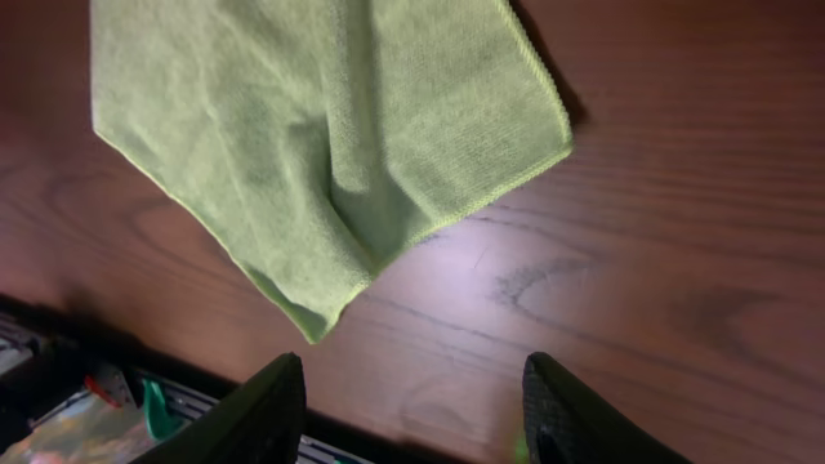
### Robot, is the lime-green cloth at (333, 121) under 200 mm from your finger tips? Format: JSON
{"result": true}

